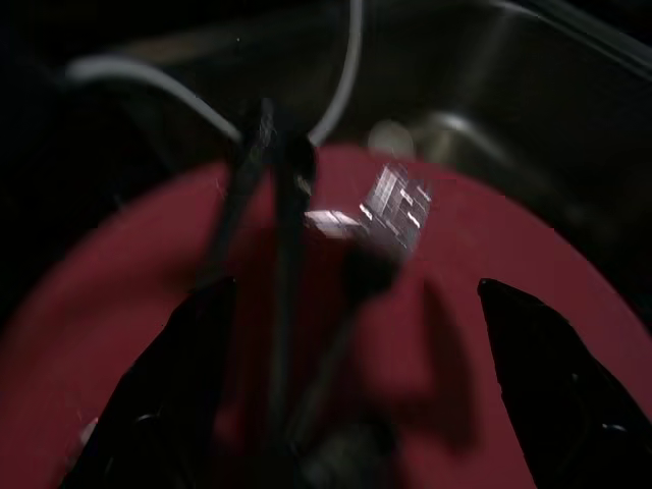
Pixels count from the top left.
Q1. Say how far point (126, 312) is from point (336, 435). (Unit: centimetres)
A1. 8.2 cm.

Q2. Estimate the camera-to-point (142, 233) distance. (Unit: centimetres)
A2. 15.0 cm.

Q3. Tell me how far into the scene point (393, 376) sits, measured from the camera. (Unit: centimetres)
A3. 14.4 cm.

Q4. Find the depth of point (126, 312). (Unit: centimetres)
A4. 13.9 cm.

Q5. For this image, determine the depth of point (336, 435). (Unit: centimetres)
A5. 13.1 cm.

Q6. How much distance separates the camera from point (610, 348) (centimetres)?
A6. 14.4 cm.

